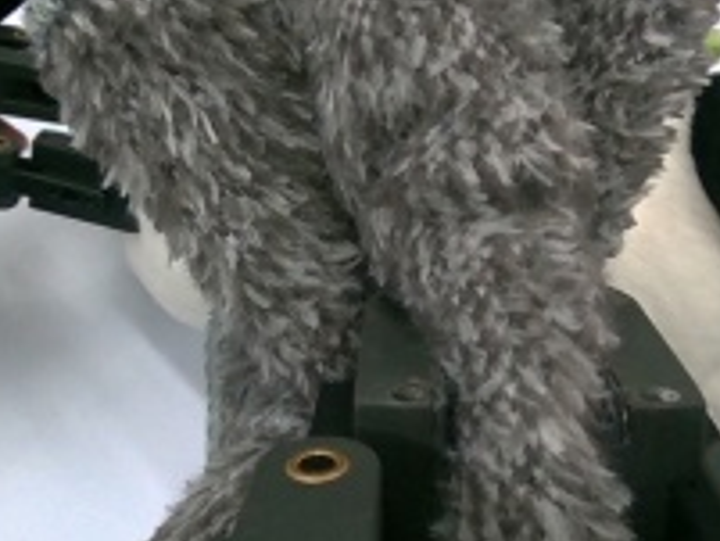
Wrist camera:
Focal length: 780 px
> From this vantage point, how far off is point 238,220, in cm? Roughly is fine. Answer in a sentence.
Point 238,220 appears at a camera distance of 10 cm.
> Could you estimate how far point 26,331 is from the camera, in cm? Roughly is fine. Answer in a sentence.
From the viewpoint of this photo, point 26,331 is 33 cm away.
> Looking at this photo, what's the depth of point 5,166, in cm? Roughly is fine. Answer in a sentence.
The distance from the camera to point 5,166 is 22 cm.
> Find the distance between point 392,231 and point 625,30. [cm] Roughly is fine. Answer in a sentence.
The actual distance between point 392,231 and point 625,30 is close to 5 cm.
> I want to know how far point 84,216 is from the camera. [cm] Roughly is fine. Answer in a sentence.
Relative to the camera, point 84,216 sits at a depth of 24 cm.
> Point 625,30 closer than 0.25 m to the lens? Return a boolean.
true
